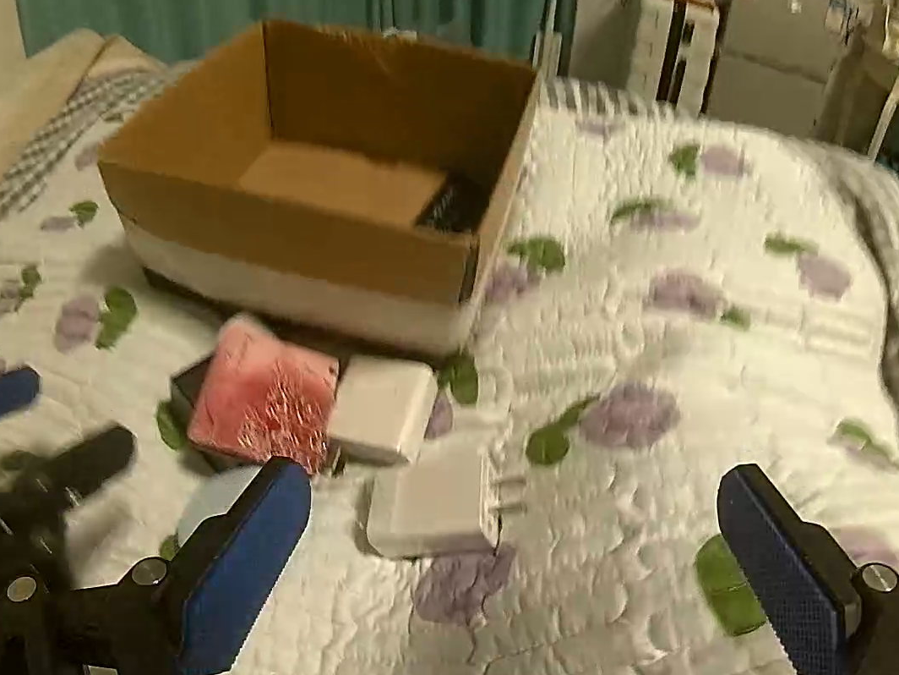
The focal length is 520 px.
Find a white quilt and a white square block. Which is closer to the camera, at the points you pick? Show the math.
White quilt: pixel (644, 408), depth ~ 21.6 cm
White square block: pixel (382, 404), depth ~ 25.4 cm
Depths: 21.6 < 25.4
Answer: white quilt
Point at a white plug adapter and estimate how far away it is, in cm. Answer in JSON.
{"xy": [437, 506], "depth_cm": 20.0}
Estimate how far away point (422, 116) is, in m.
0.359
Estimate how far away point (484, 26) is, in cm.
192.7
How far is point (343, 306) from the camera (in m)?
0.249
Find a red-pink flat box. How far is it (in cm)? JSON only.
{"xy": [264, 396], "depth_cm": 22.9}
